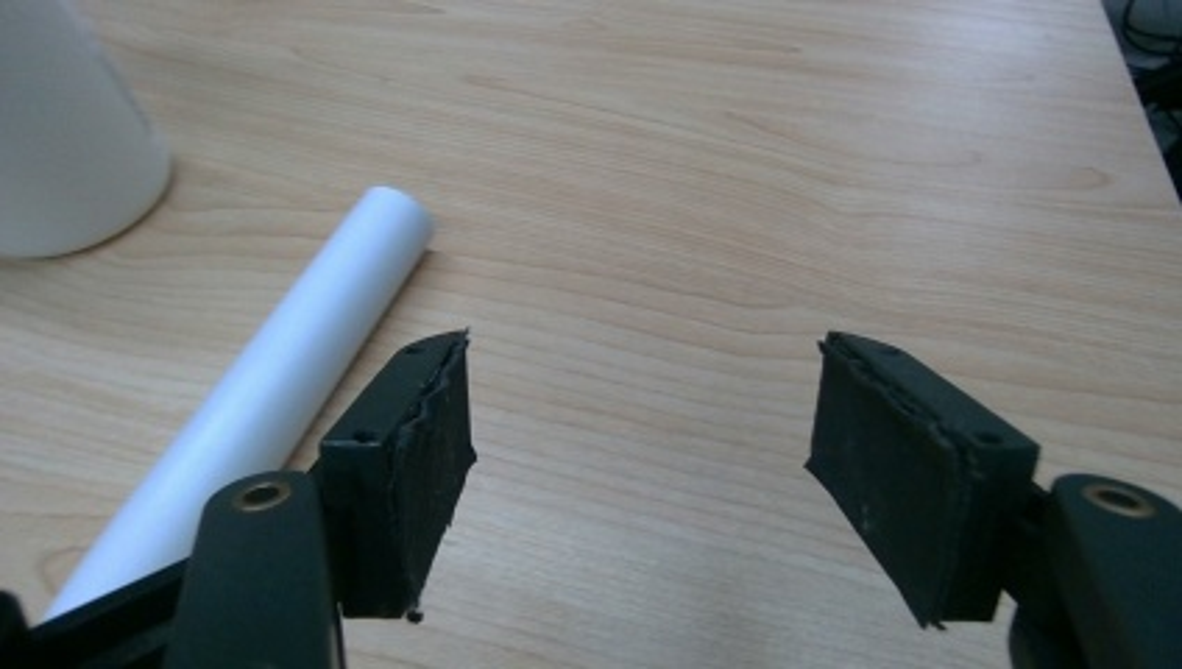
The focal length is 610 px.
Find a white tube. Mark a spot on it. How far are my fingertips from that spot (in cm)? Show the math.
Where the fingertips would meet: pixel (637, 369), depth ≈ 11.2 cm
White tube: pixel (243, 430), depth ≈ 14.8 cm
Ahead = object depth - fingertip depth = 14.8 - 11.2 = 3.6 cm
Right of the fingertips ≈ -9.4 cm
Down from the fingertips ≈ 1.7 cm
Distance = √(ahead² + right² + down²) = √(3.6² + (-9.4)² + 1.7²) = 10.2 cm
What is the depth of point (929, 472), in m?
0.070
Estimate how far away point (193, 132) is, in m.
0.250
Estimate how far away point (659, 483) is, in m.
0.156
